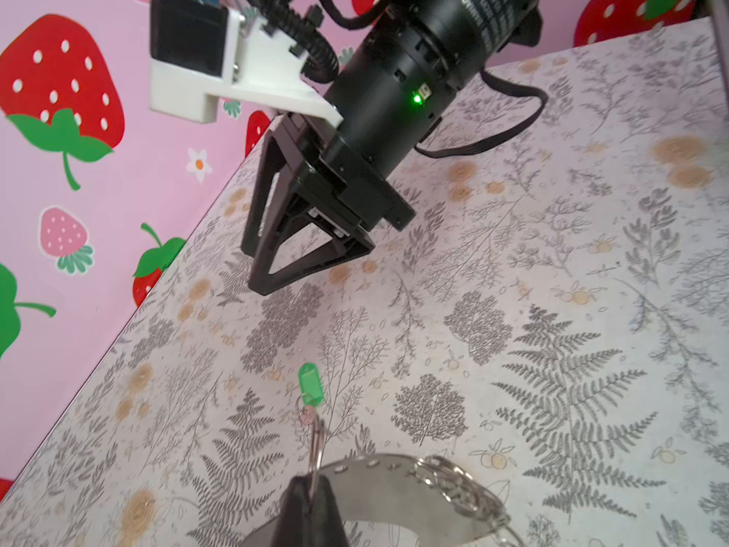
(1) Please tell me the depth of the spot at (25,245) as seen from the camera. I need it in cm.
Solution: 43.5 cm, roughly.
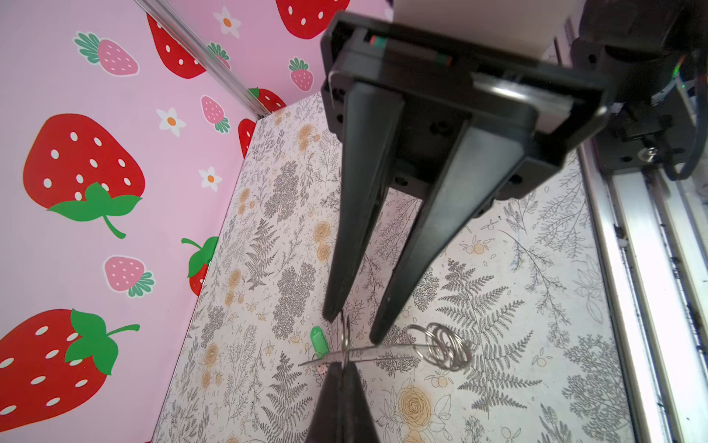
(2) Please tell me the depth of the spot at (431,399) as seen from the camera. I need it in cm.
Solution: 28.4 cm, roughly.
